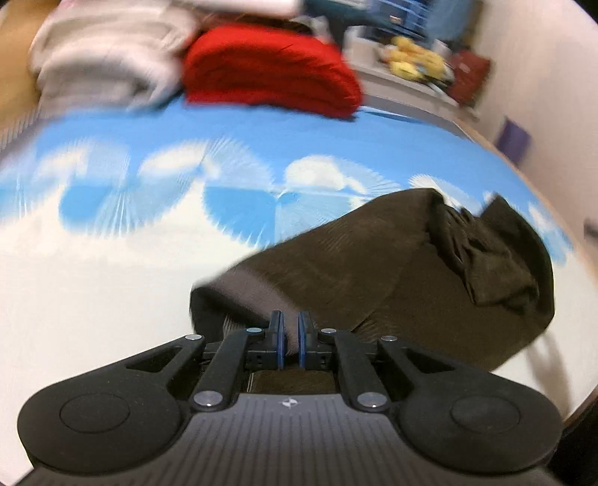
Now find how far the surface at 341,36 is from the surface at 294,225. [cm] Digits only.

83.5

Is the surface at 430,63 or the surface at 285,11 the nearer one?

surface at 285,11

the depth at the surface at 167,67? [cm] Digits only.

63.0

